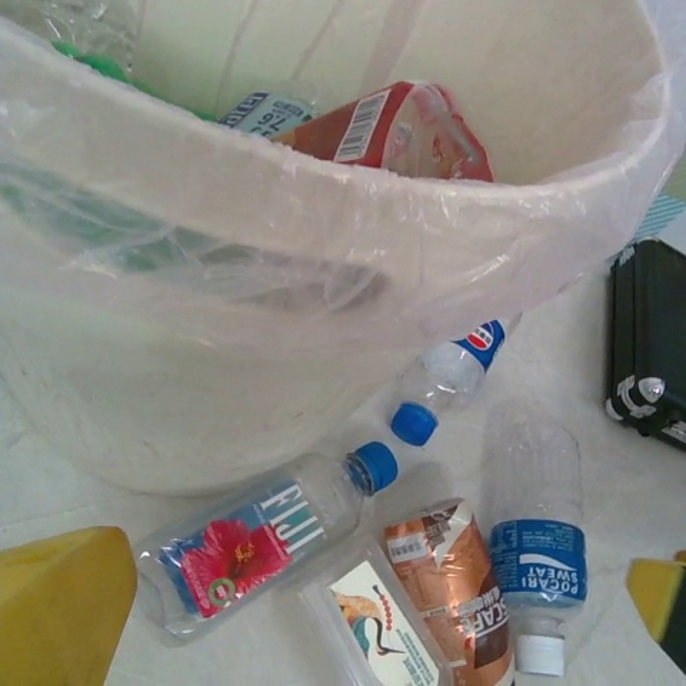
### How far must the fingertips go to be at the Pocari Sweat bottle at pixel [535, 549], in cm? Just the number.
29.3

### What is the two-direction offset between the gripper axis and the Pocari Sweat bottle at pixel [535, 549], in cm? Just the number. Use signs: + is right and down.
8.0, 20.2

